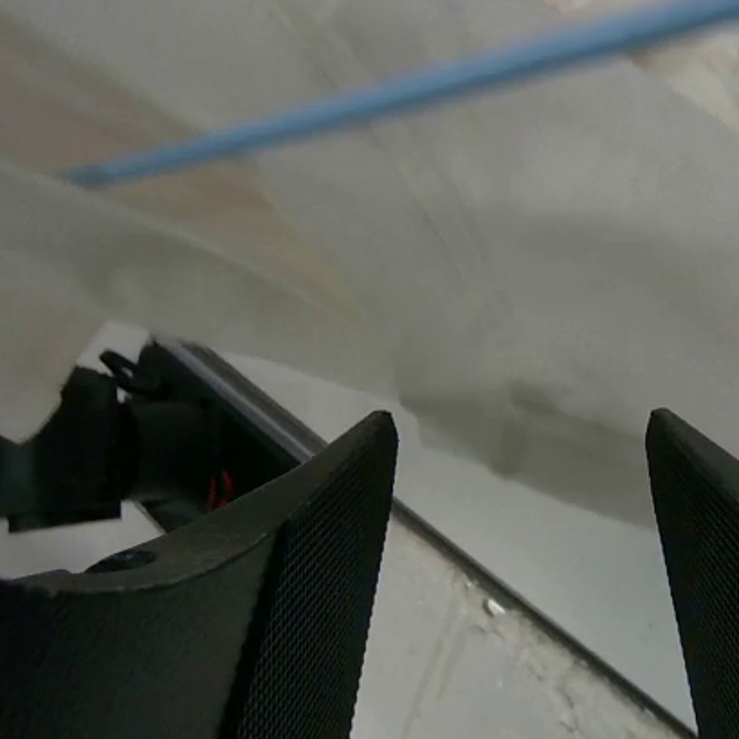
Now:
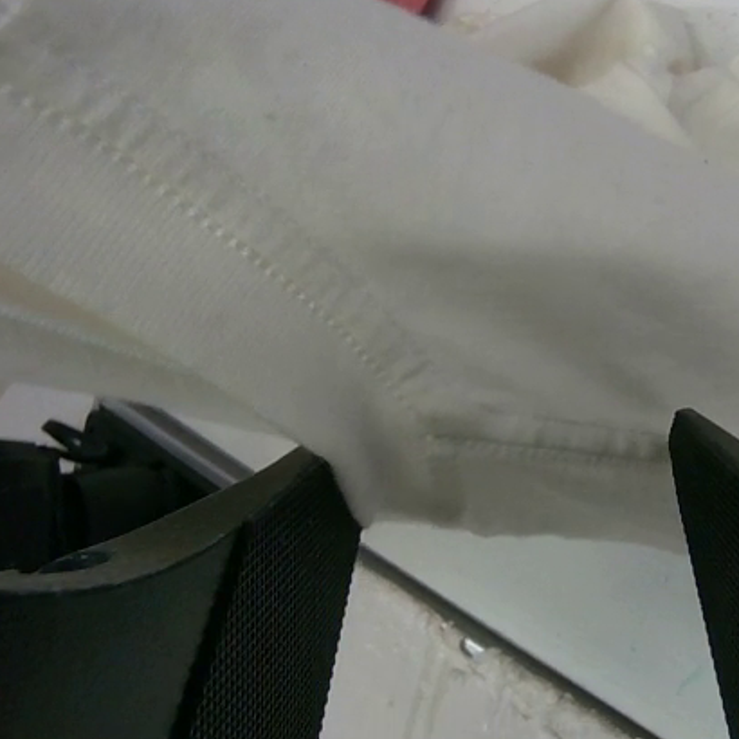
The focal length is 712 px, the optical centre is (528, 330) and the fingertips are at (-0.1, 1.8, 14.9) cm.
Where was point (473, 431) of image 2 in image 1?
[547, 402]
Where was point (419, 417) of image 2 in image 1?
[505, 379]
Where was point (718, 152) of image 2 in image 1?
out of view
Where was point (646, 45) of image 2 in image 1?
[728, 42]
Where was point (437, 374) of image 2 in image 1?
[527, 342]
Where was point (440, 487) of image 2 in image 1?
[506, 447]
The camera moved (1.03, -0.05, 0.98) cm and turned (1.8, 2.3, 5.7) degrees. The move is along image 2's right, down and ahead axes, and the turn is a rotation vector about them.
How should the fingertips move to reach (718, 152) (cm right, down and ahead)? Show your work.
In image 1: out of view, so can't triangulate
Depth ≈ 23.8 cm
Right of the camera = (x − centre x) × depth / focal length = (718 − 528) × 23.8 / 712 = 6.4 cm
Down from the camera = (y − centre y) × depth / focal length = (152 − 330) × 23.8 / 712 = -6.0 cm
Offset = (right, down, depth) − fingertips = (6.4, -6.0, 23.8) − (-0.1, 1.8, 14.9) = (6.5, -7.8, 8.9) cm
Would the fingertips close on that exact spot? no
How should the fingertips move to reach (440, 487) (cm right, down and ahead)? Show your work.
In image 1: (506, 447)
Lens distortion: small
Corrected for the turn = (506, 447) rotated by (-1.8, -2.3, -5.7) degrees = (490, 473)
Shift in x = 490 − 440 = 50 px
Pixels from centre = 490 − 528 = -38 px
Depth = (focal length × move right − pixels from centre × move ahead) / shift = (712 × 1.03 − (-38) × 0.98) / 50 = (733.36 − (-37.24)) / 50 = 770.6 / 50 = 15.4 cm
Right of the camera = (x − centre x) × depth / focal length = (440 − 528) × 15.4 / 712 = -1.9 cm
Down from the camera = (y − centre y) × depth / focal length = (487 − 330) × 15.4 / 712 = 3.4 cm
Offset = (right, down, depth) − fingertips = (-1.9, 3.4, 15.4) − (-0.1, 1.8, 14.9) = (-1.8, 1.6, 0.5) cm
Would the fingertips close on that exact spot? maybe
